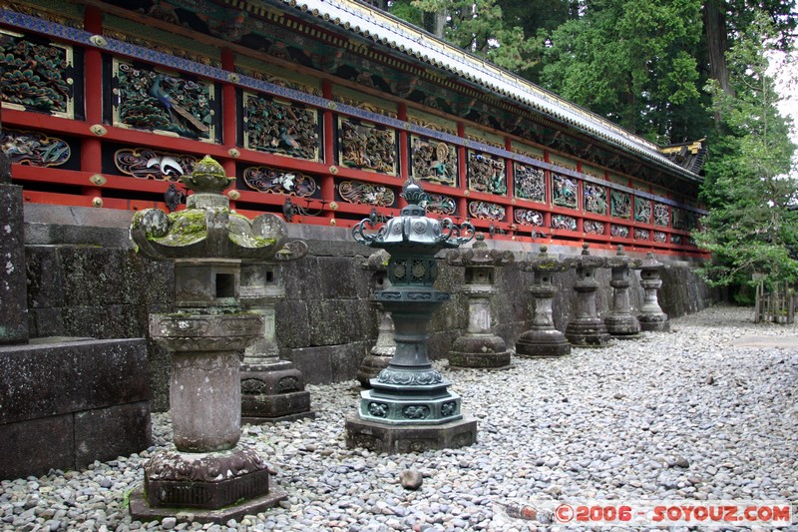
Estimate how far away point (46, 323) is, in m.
5.69
